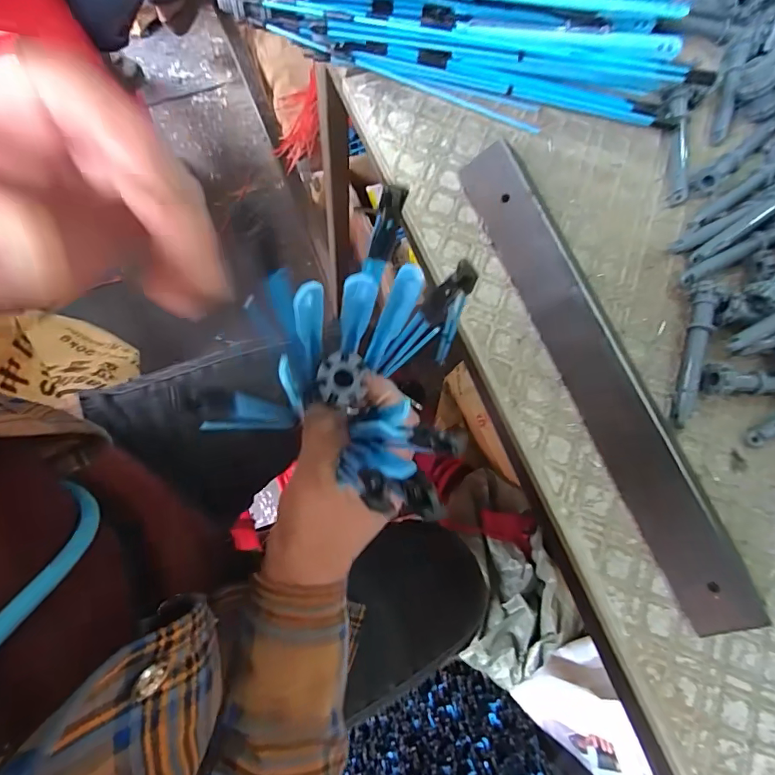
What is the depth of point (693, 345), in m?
0.28
